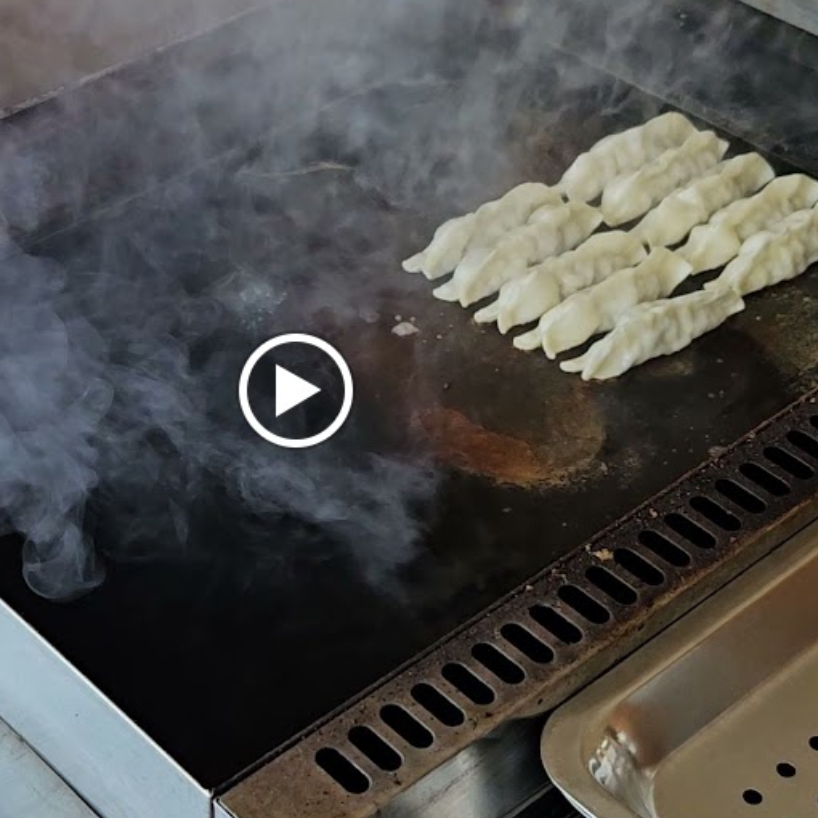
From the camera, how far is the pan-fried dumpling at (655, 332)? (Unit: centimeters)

~100.3 cm

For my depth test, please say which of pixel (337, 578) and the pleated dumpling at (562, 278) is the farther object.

The pleated dumpling at (562, 278)

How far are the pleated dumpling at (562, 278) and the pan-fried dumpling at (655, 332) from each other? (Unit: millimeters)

~63 mm

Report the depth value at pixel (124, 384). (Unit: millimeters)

~979 mm

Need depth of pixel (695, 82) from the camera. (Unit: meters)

~1.164 m

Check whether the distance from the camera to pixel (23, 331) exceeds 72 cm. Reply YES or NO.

YES

